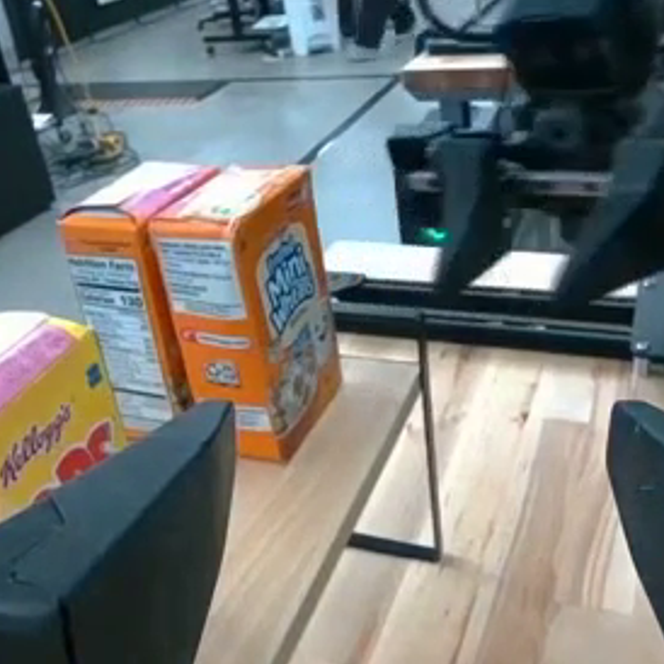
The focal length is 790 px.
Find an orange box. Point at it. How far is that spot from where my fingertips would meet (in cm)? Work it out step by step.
Where the fingertips would meet: at (433, 439), depth: about 11.0 cm
Orange box: at (236, 238), depth: about 31.1 cm
Ahead = object depth - fingertip depth = 31.1 - 11.0 = 20.1 cm
Right of the fingertips: about -6.0 cm
Down from the fingertips: about -4.4 cm
Straight-line distance = sqrt(ahead^2 + right^2 + down^2) = sqrt(20.1^2 + (-6.0)^2 + (-4.4)^2) = 21.4 cm
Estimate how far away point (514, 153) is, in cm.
35.4
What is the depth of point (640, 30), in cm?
31.4
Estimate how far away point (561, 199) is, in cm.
35.4
